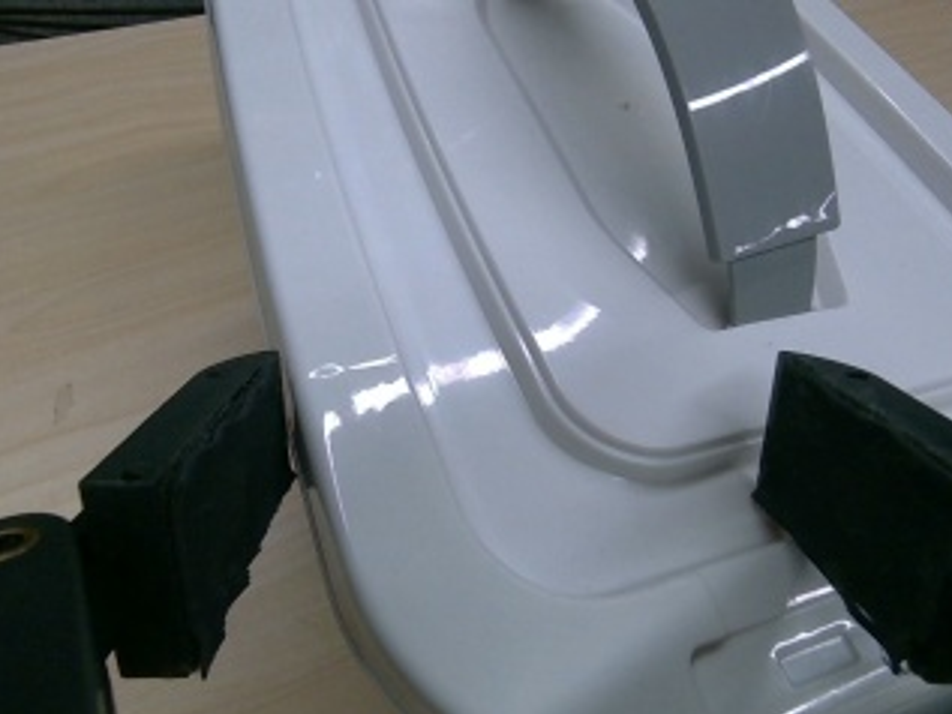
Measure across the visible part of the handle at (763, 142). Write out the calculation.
True size ≈ 2.8 cm
Edge pixels: (691, 164), (824, 125)
Size in the image = √((824 - 691)² + (164 - 125)²) = 139 px
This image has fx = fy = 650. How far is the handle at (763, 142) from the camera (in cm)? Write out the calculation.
Depth = focal length × true size / size in the image = 650 × 2.8 / 139 = 13.1 cm
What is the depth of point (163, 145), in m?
0.30
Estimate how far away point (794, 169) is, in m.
0.13
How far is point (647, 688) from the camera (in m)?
0.09
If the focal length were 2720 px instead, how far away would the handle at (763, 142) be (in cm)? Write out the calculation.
Depth = focal length × true size / size in the image = 2720 × 2.8 / 139 = 54.8 cm
